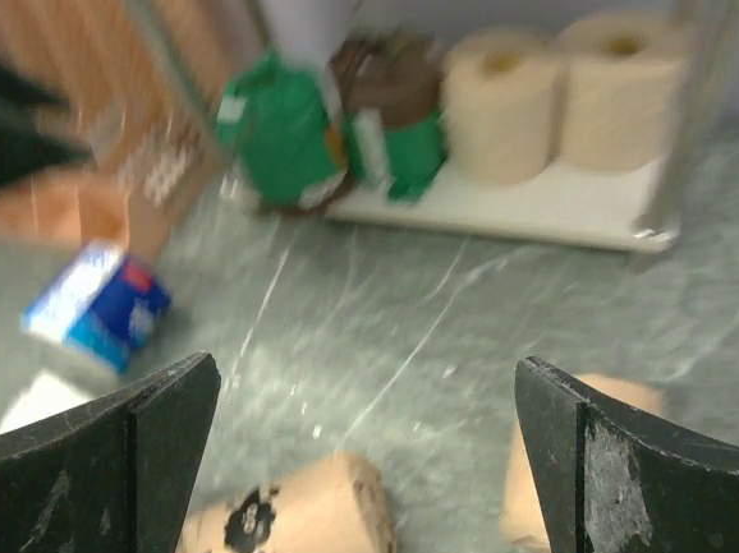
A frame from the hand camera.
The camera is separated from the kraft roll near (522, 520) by 346 millimetres.
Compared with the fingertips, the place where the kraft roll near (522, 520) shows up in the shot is lower.
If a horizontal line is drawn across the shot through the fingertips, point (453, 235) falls above it.
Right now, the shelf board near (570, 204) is 420 millimetres from the gripper tips.
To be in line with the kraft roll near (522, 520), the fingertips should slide 98 millimetres to the right.
